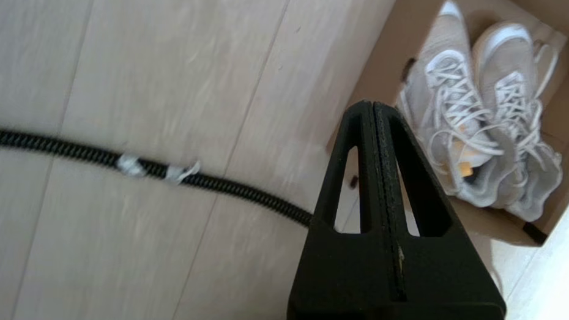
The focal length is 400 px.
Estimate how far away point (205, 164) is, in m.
0.551
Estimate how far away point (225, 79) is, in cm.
51.5
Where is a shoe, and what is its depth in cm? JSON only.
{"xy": [504, 57], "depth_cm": 51.2}
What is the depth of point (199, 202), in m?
0.568
